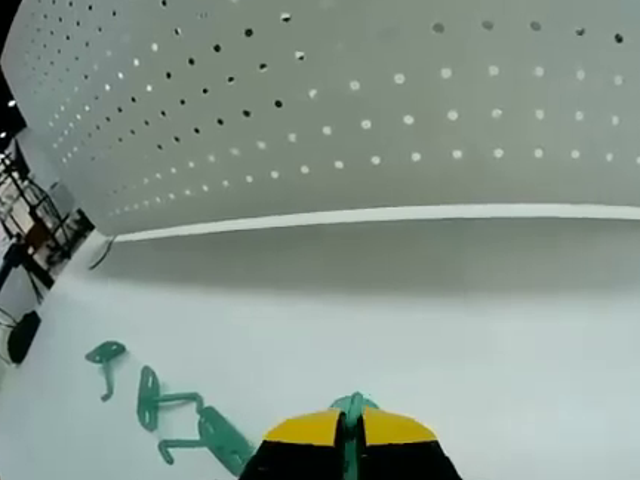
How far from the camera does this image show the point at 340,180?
0.707ft

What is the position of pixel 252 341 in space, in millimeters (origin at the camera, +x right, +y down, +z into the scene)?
(-43, 62, 184)

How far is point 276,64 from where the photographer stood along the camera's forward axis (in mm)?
166

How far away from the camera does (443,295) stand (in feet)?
0.530

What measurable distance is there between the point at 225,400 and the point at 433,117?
20.2 centimetres

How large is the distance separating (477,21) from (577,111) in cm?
7.5

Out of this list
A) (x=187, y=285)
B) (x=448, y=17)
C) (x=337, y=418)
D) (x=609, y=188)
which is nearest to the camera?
(x=337, y=418)

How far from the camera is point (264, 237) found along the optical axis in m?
0.261

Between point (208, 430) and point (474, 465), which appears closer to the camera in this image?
point (474, 465)

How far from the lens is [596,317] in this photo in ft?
0.368

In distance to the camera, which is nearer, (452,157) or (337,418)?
(337,418)

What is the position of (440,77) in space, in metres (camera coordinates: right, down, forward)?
(0.062, -0.088, 0.143)

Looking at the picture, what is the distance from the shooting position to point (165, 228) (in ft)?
1.132

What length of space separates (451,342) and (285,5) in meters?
0.201

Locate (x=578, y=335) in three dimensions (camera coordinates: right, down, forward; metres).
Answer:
(0.128, 0.046, 0.111)

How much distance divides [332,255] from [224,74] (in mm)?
145

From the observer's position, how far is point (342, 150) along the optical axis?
0.197 metres

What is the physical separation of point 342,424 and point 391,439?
0.063ft

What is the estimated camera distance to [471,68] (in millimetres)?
132

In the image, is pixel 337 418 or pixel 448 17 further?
pixel 448 17

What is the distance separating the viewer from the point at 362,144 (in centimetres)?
19.0

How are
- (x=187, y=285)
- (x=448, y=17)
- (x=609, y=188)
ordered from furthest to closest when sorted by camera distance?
(x=187, y=285) → (x=609, y=188) → (x=448, y=17)

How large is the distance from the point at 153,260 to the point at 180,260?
0.051 metres
